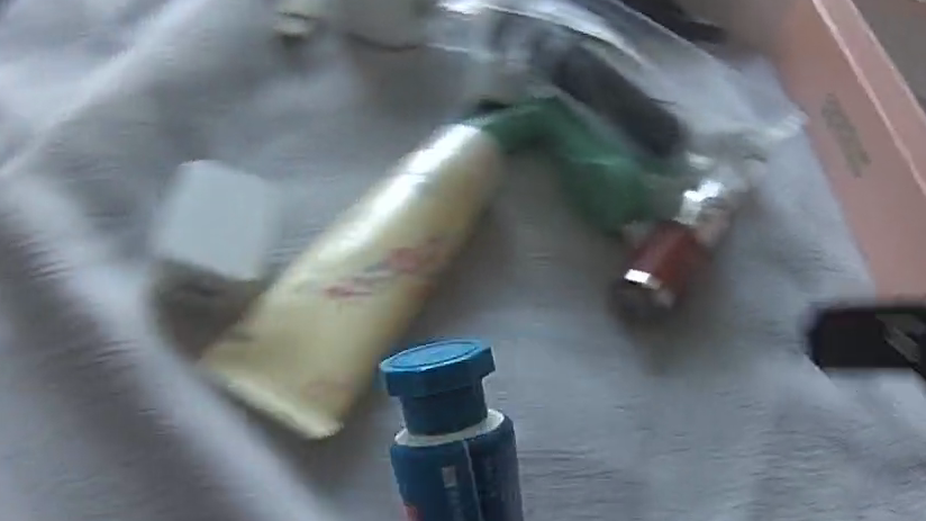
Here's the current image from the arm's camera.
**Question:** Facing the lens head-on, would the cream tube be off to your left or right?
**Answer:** right

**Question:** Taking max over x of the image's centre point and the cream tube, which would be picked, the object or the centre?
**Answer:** the centre

